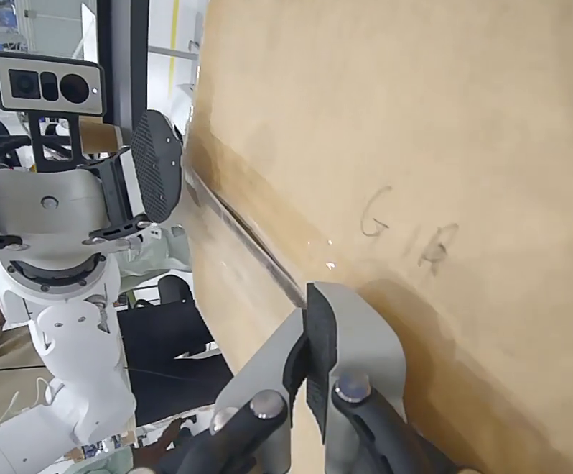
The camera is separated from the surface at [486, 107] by 8 centimetres.
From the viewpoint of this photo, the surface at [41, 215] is 21 centimetres away.
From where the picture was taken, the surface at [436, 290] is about 9 centimetres away.
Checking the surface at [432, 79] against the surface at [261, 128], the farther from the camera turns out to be the surface at [261, 128].
